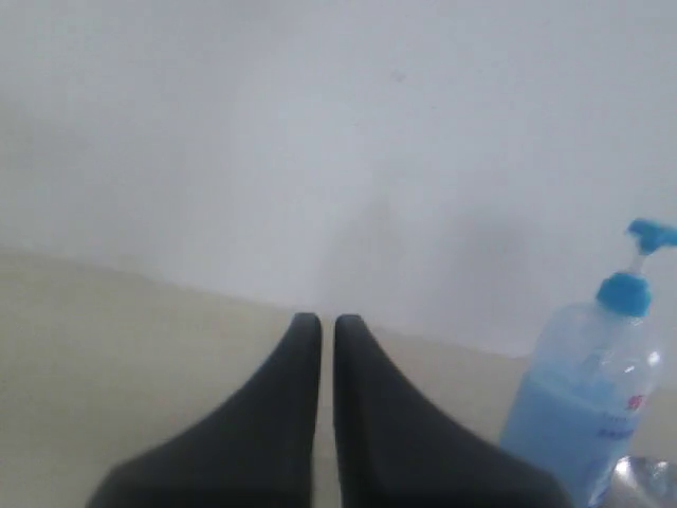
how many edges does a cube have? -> twelve edges
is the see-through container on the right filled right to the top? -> no, it's only partly full, with empty space above the liquid.
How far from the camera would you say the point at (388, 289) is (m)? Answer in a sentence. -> It's 0.681 m away.
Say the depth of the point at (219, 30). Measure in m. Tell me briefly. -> Roughly 0.564 m from the viewpoint.
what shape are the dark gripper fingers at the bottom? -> they're wedge-shaped, getting narrower toward the tips.
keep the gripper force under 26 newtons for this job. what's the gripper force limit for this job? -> the gripper force should stay under 26 newtons.
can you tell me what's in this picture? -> it's a blurry view past two dark gripper fingers, with a clear pump bottle of blue liquid on the right, part of something shiny and silvery beside it, and a wall that's pale on top and beige below.
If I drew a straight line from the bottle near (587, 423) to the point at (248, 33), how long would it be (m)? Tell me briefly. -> 0.483 m
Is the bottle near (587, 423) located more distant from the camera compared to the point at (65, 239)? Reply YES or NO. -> NO.
